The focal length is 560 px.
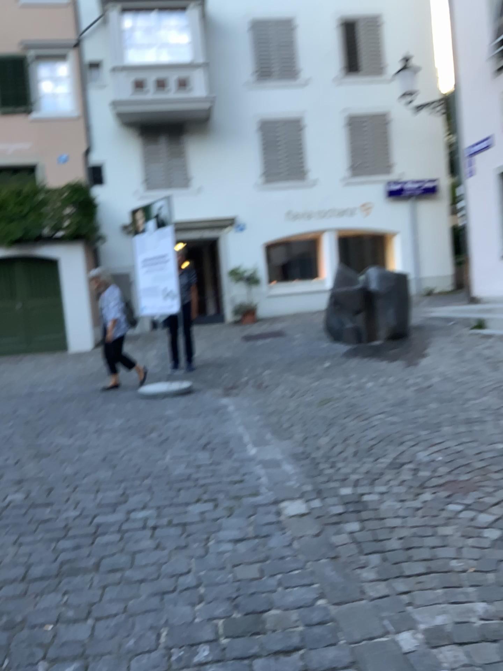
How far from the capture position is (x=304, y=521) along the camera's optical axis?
9.14 ft

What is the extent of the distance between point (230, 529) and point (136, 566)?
0.50m

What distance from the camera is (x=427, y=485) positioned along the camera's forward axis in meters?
3.06

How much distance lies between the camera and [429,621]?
1.94m

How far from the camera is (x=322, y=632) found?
1.95 meters

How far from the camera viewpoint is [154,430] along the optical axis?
4.59 metres

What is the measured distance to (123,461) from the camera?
3889 mm

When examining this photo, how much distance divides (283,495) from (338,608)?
1082 millimetres

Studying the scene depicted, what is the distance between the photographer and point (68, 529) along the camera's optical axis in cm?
291

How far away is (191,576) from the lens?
7.77 ft

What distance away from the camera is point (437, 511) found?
108 inches

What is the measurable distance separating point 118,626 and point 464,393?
358cm

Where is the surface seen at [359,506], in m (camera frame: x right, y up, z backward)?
(0.56, -0.92, -2.90)

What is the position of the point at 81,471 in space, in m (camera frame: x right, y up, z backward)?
(-1.12, -0.95, -3.74)

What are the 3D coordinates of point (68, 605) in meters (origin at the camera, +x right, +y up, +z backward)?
(-0.73, -1.10, -2.24)

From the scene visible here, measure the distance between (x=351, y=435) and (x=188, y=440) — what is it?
1215mm
